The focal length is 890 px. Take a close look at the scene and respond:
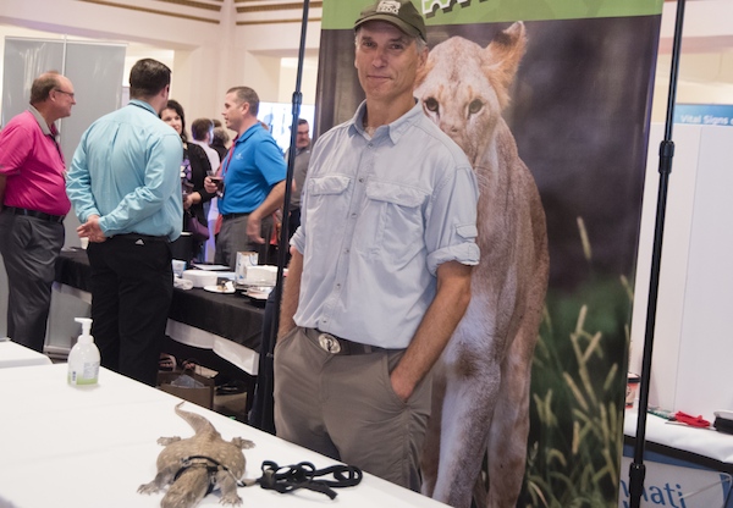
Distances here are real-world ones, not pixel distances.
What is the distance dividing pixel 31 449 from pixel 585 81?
5.01 feet

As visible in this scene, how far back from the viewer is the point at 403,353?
2025mm

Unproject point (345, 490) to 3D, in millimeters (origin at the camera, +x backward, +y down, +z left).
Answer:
(-1639, 433, 39)

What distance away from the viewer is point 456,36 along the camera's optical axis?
2486 mm

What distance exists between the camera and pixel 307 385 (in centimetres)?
208

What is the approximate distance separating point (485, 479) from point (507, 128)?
97cm

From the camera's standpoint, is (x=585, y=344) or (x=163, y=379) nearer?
(x=585, y=344)

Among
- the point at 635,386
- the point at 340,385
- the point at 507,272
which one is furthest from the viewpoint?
the point at 635,386

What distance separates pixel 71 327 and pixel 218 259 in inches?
45.7

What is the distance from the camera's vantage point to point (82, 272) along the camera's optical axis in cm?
443

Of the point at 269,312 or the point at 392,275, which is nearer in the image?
the point at 392,275

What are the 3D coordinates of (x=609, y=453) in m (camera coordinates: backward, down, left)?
(-2.27, 0.51, -0.61)

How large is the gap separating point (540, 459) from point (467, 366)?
1.03 ft

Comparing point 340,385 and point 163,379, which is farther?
point 163,379

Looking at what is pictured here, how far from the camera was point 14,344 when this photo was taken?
8.72 ft

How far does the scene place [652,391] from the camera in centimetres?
285

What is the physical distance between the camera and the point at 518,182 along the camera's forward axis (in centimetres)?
238

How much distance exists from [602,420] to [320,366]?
29.8 inches

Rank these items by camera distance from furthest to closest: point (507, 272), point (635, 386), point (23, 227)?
point (23, 227) → point (635, 386) → point (507, 272)

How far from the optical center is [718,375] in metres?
2.75

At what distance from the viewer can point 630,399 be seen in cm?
287

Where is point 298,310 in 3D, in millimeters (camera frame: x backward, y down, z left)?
(-2166, 138, 164)

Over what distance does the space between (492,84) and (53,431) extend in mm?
1401
